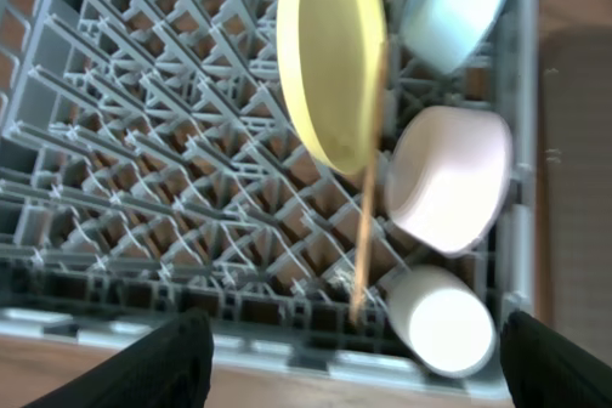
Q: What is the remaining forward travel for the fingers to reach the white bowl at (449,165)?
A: 18.0 centimeters.
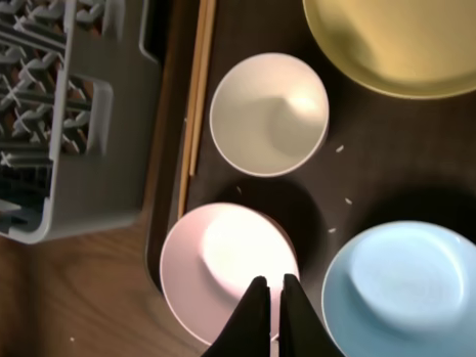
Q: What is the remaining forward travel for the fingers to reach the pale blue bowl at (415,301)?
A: 13.1 centimeters.
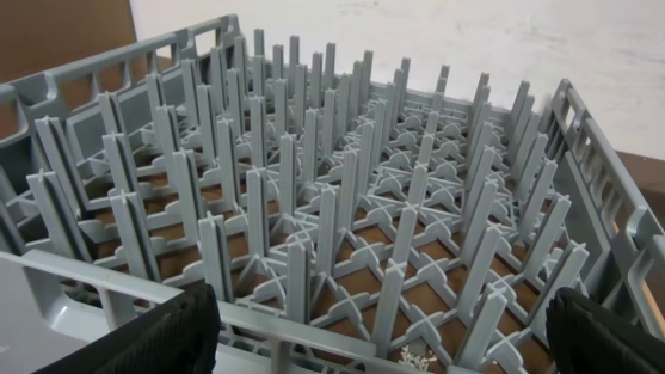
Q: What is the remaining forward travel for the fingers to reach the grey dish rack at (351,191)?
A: 21.1 centimeters.
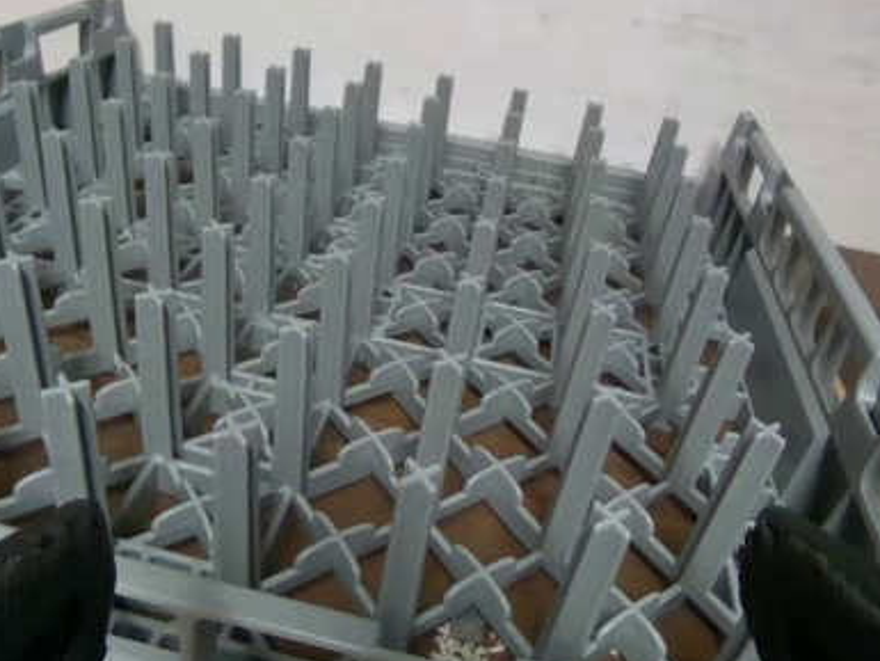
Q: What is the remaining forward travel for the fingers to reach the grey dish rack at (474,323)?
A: 24.9 centimeters.
